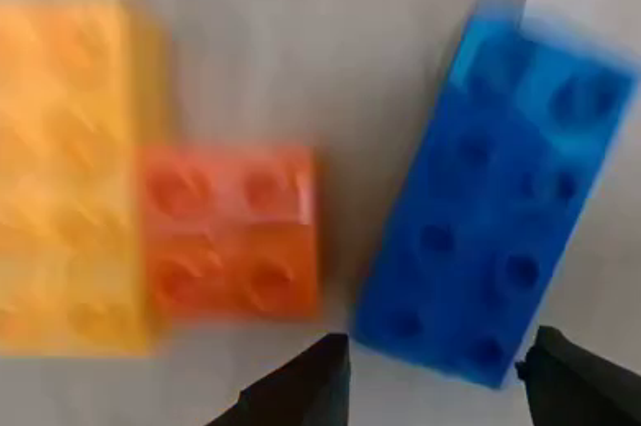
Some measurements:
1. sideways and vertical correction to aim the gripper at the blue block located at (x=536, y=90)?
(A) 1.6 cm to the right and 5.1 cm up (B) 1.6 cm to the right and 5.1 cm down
A
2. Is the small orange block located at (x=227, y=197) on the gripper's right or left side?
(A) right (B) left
B
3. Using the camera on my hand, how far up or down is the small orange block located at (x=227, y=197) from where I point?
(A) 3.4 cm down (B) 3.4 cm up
B
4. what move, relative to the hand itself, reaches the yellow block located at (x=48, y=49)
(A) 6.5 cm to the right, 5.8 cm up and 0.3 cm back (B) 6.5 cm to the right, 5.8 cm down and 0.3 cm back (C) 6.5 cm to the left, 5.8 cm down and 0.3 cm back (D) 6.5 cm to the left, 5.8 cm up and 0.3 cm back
D
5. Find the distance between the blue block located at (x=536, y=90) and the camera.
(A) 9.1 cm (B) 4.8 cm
A
